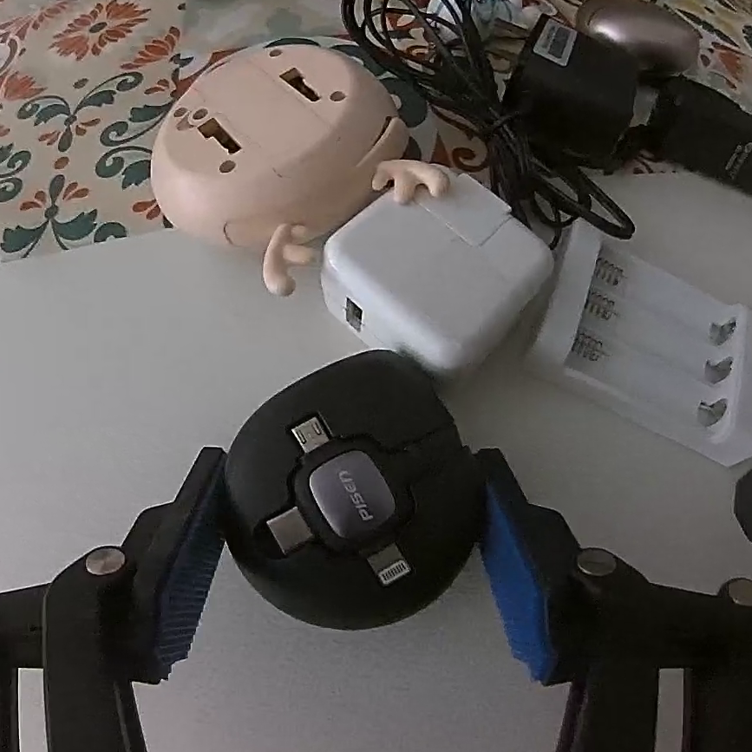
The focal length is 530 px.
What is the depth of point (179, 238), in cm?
15.4
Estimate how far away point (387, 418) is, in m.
0.105
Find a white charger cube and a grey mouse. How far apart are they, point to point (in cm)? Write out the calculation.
White charger cube: at (430, 278), depth: about 11.6 cm
Grey mouse: at (666, 43), depth: about 17.3 cm
Difference across the image: about 16.0 cm
Depth difference = 17.3 - 11.6 = 5.7 cm
Straight-line distance = sqrt(difference across the image^2 + depth difference^2) = sqrt(16.0^2 + 5.7^2) = 17.0 cm
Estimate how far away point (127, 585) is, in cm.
7.2
